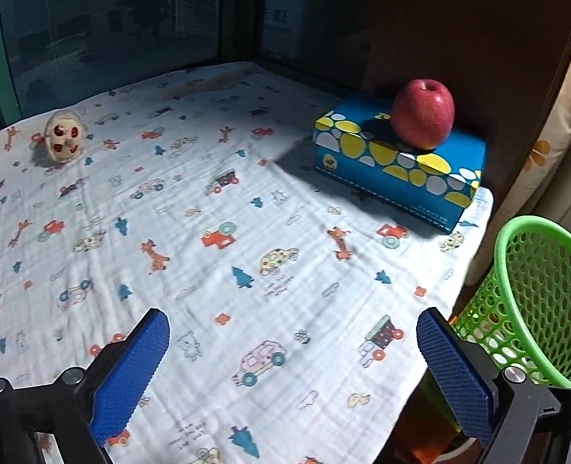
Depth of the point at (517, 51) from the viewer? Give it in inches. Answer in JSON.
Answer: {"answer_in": 11.2}
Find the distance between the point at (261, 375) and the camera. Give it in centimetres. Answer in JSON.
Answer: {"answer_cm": 24.8}
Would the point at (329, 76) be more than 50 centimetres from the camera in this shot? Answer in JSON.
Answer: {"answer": true}
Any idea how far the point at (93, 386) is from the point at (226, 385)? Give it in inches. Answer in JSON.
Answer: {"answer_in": 7.8}
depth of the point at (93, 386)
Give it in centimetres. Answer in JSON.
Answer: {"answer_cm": 6.3}
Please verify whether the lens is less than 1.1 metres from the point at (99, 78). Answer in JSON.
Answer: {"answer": true}
